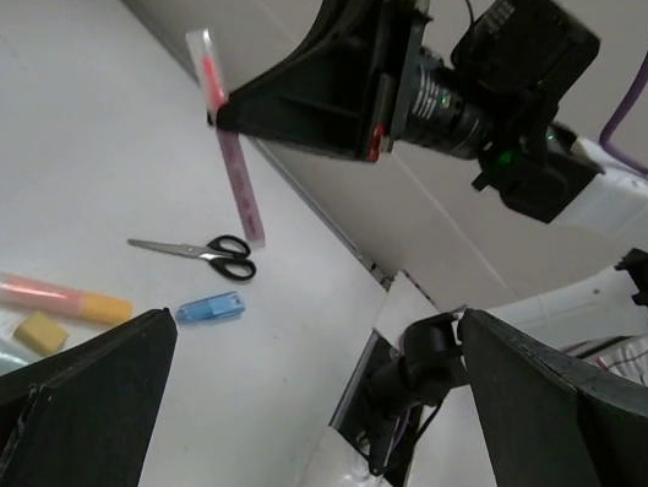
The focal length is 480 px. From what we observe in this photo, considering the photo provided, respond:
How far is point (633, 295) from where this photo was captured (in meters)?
0.459

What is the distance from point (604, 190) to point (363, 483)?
0.384 metres

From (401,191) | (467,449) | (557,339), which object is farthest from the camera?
(401,191)

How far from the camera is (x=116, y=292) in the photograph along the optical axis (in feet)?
1.498

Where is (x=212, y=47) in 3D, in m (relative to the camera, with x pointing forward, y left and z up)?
(0.237, 0.054, 0.095)

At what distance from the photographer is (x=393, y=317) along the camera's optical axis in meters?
0.757

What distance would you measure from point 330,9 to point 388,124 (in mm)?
80

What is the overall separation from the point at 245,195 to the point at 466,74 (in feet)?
0.533

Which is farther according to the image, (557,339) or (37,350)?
(557,339)

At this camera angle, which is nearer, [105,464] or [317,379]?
[105,464]

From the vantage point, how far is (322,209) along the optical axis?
2.838 ft

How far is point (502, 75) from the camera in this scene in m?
0.296

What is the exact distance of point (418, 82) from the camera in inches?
11.03

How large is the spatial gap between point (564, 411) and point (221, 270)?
1.666 feet

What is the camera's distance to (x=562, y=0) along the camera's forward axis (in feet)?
2.025

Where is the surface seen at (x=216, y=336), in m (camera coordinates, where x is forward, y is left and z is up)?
(0.506, 0.114, -0.099)

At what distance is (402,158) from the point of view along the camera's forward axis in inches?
30.88

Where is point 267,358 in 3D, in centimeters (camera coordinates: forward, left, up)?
(53.6, 6.3, -13.0)

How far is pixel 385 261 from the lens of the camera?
868mm

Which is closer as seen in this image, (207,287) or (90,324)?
(90,324)

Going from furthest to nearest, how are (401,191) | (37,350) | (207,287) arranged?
(401,191)
(207,287)
(37,350)

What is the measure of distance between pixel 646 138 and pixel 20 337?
766mm

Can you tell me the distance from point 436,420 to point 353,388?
0.168 metres
